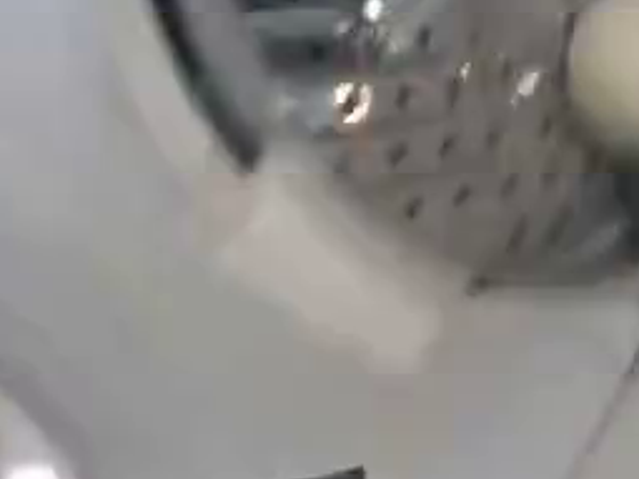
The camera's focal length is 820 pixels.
What is the distance between point (x=83, y=324) and point (x=146, y=86), measured point to point, in centimetres? No need to be exact.

~12cm

Compute the norm of the vector from point (x=327, y=294) to point (x=124, y=106). Report lengths in centimetres. No need to be exact.

~22cm

Estimate depth: point (x=146, y=86). Report lengths in centimetres. No need to be exact.

~44cm

Range to point (x=367, y=58), in centimetres? No need to be exact.

~34cm

What's the depth to point (x=31, y=169), in centimetres? No need to be exact.

~44cm

the depth at point (x=124, y=106), in centimetres? No need to be exact.

~45cm

Quick sanity check: point (x=327, y=294) more than 67cm out from the camera? True or false?

false

Estimate the camera's range to point (x=83, y=324). Report lengths in centimetres. No need to be exact.

~44cm

